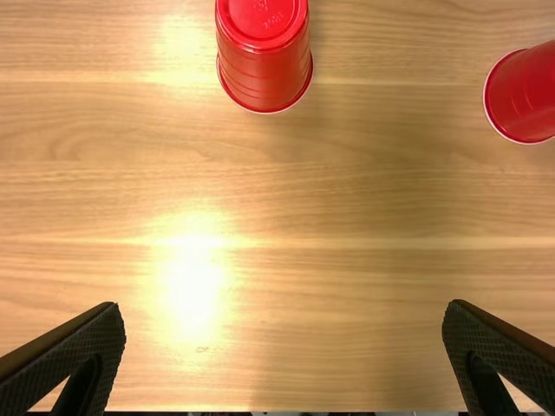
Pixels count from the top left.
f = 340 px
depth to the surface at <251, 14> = 8.8 inches
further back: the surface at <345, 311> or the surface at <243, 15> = the surface at <345, 311>
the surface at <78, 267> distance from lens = 13.4 inches
